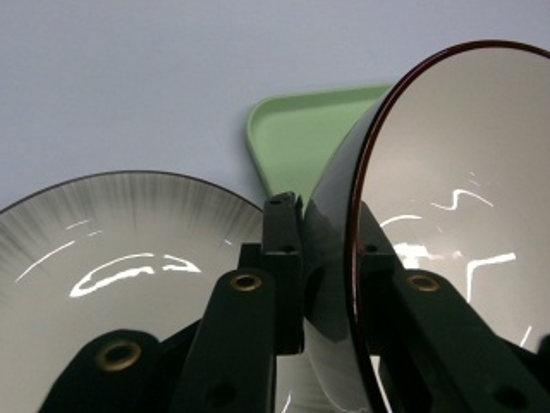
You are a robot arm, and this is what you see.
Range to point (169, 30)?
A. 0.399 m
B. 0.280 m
B
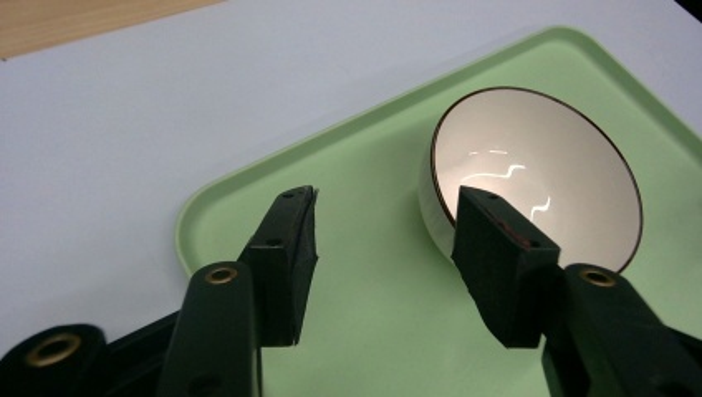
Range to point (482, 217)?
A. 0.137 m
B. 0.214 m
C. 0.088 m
C
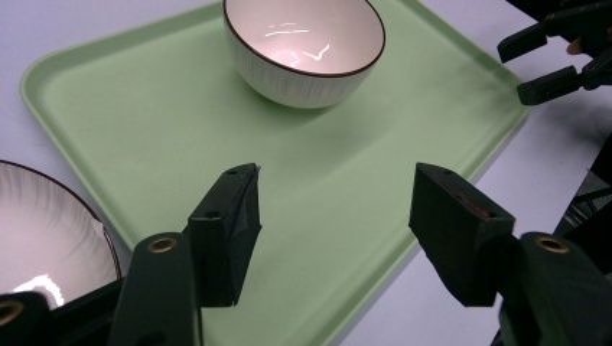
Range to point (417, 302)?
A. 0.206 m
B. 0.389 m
A
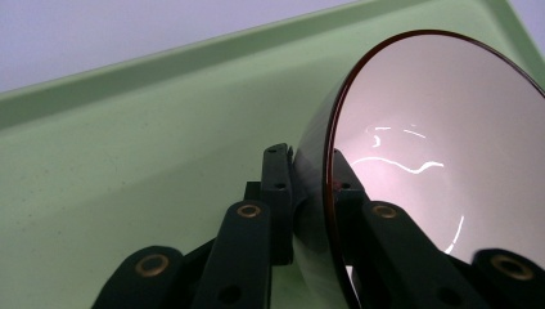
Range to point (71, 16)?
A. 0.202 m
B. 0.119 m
B
